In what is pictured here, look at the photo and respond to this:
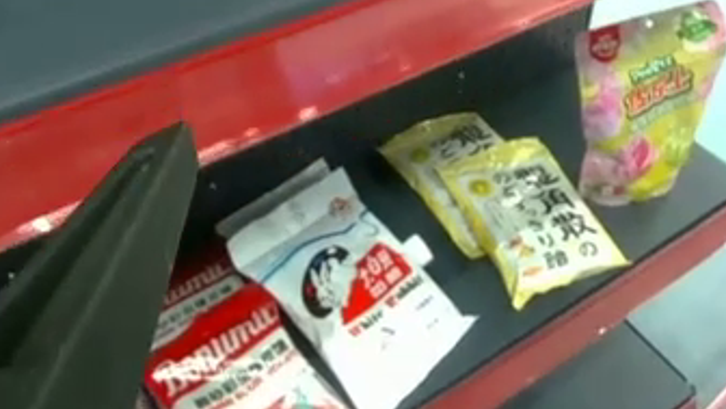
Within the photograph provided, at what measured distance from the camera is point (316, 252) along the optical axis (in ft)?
2.15

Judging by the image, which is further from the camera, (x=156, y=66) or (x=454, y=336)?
(x=454, y=336)

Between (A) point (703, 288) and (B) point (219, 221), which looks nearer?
(B) point (219, 221)

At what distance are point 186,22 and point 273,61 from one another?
37 mm

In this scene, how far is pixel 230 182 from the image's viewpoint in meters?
0.73

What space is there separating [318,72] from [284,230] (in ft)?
1.27

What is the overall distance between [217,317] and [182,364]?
4.9cm

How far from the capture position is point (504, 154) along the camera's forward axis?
764 mm

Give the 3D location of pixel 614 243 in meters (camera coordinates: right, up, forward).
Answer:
(0.256, -0.041, 0.702)

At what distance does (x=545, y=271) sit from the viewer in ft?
2.17

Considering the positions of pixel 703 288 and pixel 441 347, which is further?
pixel 703 288

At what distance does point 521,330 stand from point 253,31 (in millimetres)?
450

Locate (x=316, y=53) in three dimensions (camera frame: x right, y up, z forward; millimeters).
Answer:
(-19, 61, 291)

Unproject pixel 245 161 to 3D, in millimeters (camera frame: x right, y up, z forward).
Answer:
(-117, 42, 726)

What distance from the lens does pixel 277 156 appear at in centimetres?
74.2

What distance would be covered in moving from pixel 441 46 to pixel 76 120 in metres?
0.15

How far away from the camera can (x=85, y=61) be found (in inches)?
10.68

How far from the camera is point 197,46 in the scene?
0.902ft

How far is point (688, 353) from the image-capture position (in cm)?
110.4

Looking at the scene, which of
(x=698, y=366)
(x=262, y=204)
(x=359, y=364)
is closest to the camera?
(x=359, y=364)

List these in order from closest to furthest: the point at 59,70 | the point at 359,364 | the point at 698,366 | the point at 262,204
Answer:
the point at 59,70, the point at 359,364, the point at 262,204, the point at 698,366

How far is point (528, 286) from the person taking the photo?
2.149ft

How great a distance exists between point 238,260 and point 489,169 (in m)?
0.28
